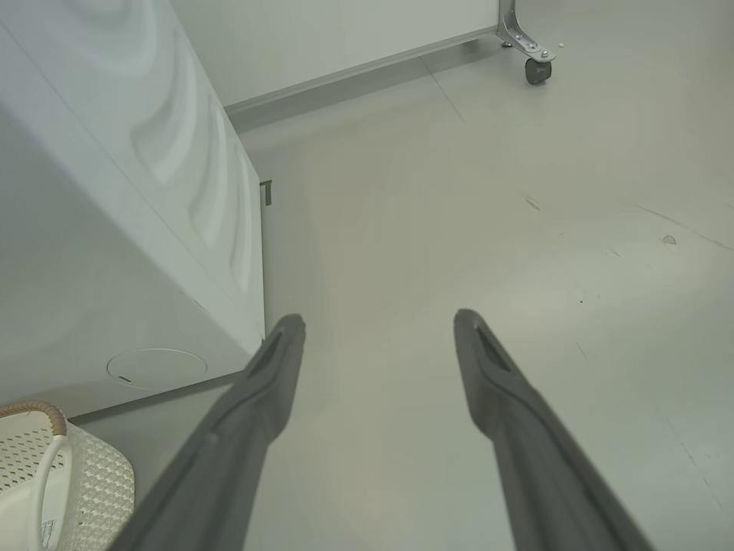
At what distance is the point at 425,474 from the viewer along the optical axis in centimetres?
40.6

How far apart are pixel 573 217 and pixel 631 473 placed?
36.0 cm

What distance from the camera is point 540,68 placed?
792 mm

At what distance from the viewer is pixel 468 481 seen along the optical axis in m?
0.39

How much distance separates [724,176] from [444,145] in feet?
1.51

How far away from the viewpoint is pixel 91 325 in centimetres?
37.7

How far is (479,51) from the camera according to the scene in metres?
0.94

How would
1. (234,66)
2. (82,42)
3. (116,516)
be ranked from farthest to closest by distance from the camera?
1. (234,66)
2. (116,516)
3. (82,42)

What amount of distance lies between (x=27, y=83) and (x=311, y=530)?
45.4cm

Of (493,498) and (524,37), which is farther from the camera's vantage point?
(524,37)

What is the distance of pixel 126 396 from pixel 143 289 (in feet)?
0.75

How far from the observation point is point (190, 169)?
17.50 inches

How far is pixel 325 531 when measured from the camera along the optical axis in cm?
39.4

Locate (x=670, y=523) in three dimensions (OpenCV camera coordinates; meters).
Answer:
(0.286, 0.234, 0.333)

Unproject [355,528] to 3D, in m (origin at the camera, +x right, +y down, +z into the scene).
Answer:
(-0.012, 0.264, 0.390)

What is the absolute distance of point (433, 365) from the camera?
477 mm

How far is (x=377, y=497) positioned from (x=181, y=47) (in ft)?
2.06

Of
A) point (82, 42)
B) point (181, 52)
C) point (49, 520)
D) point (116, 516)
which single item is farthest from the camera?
point (181, 52)

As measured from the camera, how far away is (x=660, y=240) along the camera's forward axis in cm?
51.6

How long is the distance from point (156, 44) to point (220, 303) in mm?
311

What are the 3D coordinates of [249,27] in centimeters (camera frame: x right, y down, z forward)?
(-23.3, -49.0, 74.2)

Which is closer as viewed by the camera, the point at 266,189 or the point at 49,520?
the point at 49,520

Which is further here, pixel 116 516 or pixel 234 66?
pixel 234 66
